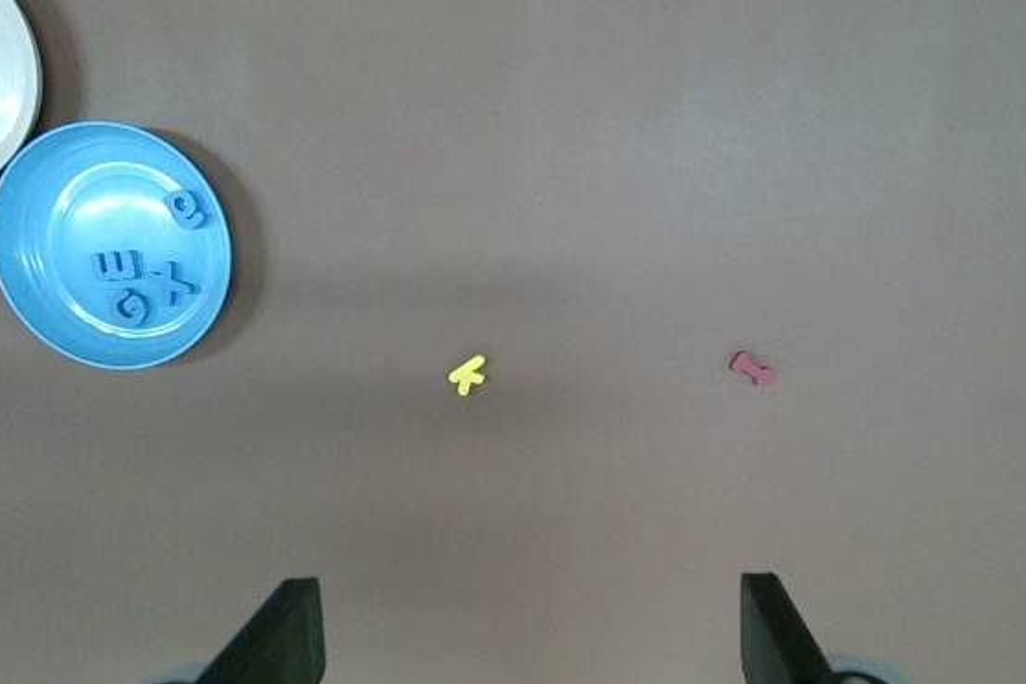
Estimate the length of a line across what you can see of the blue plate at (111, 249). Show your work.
Real span ≈ 19.8 cm
Edge pixels: (110, 124), (110, 368)
Span in pixels = 368 − 124 = 244 px
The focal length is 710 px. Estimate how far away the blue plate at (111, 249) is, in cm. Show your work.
Distance = focal length × real span / span in pixels = 710 × 19.8 / 244 = 57.6 cm
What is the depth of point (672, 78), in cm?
54.8
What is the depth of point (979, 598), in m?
0.609
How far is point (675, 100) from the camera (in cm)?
55.0
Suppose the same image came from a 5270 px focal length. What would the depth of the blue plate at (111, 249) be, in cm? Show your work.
Distance = focal length × real span / span in pixels = 5270 × 19.8 / 244 = 427.6 cm
